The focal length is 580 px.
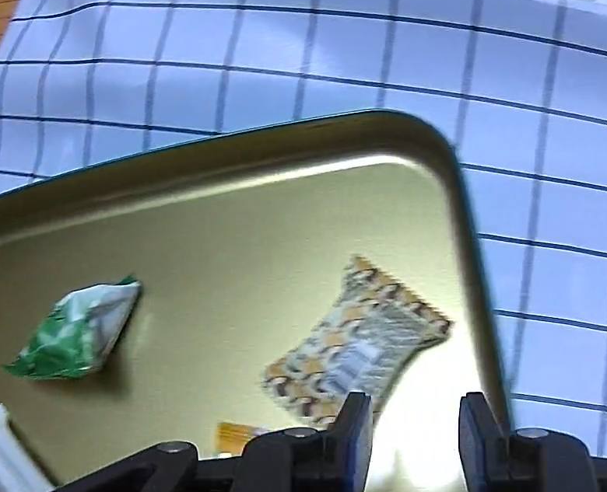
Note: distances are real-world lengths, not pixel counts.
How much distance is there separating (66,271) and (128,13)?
0.477 ft

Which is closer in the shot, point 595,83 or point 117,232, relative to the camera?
point 595,83

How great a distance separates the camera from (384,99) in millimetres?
281

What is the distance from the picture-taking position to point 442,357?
0.234 m

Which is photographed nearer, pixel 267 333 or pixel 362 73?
pixel 267 333

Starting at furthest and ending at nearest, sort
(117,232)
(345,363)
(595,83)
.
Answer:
(117,232)
(595,83)
(345,363)

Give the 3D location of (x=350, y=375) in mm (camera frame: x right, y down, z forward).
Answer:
(18, 50, 221)

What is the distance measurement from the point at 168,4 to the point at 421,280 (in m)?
0.204

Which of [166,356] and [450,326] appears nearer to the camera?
[450,326]

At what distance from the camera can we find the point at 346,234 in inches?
10.49

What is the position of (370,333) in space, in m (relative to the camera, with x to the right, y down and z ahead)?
(0.026, 0.034, 0.227)

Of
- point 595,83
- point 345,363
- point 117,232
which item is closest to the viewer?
point 345,363

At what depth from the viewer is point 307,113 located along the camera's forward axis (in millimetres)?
288

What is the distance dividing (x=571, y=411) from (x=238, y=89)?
221 mm

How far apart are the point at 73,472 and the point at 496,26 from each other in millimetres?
298

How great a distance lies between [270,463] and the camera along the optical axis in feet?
0.287

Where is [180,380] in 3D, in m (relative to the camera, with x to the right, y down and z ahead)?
(-0.058, 0.060, 0.258)

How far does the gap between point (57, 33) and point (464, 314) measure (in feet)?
0.953

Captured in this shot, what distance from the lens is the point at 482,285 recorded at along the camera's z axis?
217 mm

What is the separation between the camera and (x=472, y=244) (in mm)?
227

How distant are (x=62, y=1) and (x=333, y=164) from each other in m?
0.215

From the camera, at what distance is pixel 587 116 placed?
0.841 feet

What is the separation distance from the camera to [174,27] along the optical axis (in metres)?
0.298
